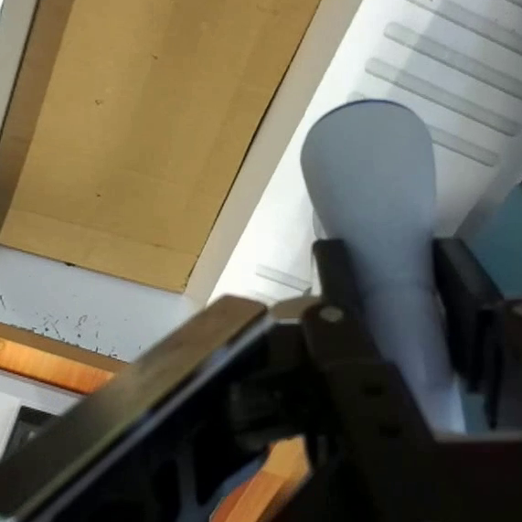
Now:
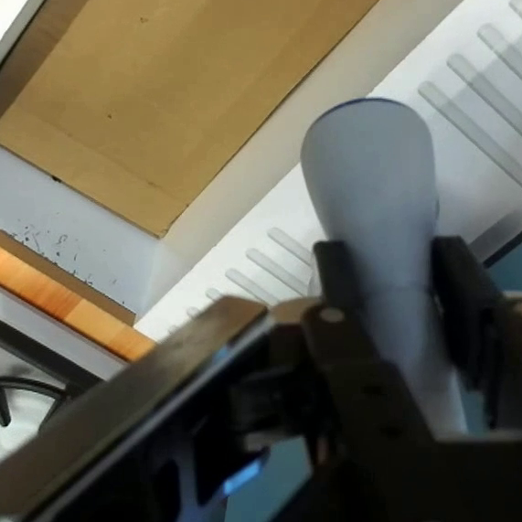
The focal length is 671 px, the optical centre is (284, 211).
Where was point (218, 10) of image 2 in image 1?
[163, 73]
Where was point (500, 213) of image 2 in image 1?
[473, 197]
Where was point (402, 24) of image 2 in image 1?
[325, 40]
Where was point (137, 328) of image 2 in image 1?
hidden
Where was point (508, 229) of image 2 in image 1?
[486, 211]
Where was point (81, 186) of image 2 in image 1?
[95, 265]
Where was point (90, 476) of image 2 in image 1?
on the gripper
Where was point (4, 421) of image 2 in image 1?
hidden
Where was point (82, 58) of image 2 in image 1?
[56, 150]
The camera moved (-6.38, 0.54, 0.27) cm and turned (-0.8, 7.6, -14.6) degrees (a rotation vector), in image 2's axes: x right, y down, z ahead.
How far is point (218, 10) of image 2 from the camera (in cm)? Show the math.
Match in image 1: (163, 73)
Lens distortion: small
With the camera's turn undone = (163, 73) rotated by (0.8, -7.6, 14.6) degrees = (111, 21)
Shift in x = 111 - 218 = -107 px
Pixels from centre = 111 - 284 = -173 px
Depth = (focal length * move right - pixels from centre * move ahead) / shift = (671 * (-6.38) - (-173) * 0.27) / (-107) = (-4280.98 - (-46.71)) / (-107) = -4234.27 / (-107) = 39.6 cm
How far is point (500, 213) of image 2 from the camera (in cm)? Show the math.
Match in image 1: (473, 197)
Lens distortion: small
With the camera's turn undone = (473, 197) rotated by (0.8, -7.6, 14.6) degrees = (379, 224)
Shift in x = 379 - 500 = -121 px
Pixels from centre = 379 - 284 = 95 px
Depth = (focal length * move right - pixels from centre * move ahead) / shift = (671 * (-6.38) - 95 * 0.27) / (-121) = (-4280.98 - 25.65) / (-121) = -4306.63 / (-121) = 35.6 cm
